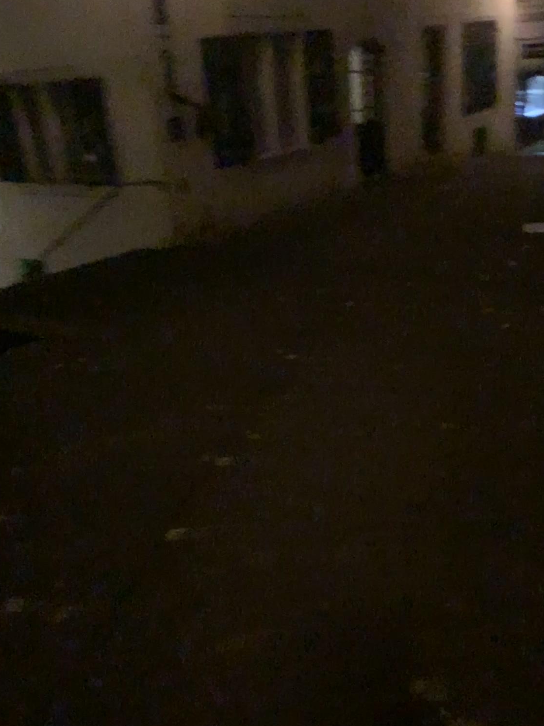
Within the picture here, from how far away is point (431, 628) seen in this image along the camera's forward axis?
2462mm

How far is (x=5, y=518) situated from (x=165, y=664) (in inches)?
55.4

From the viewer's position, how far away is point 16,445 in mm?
4408

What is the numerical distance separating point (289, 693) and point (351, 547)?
0.84 m

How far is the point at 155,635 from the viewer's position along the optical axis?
263 cm

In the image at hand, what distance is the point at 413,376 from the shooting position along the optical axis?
4.92 meters

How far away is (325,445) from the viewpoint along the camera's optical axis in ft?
13.4

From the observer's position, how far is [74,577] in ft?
9.97

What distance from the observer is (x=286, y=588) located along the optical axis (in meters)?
2.81

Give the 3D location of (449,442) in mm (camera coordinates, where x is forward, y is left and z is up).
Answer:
(3871, -893, -397)

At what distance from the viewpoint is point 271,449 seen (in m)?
4.12

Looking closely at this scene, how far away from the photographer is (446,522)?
3.11m

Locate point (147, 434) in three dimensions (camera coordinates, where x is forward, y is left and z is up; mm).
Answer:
(4478, 713, -411)

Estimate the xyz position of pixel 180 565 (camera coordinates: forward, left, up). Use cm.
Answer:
(306, 36, -79)

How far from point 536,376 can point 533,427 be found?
0.79 metres

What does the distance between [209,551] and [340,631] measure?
79 cm
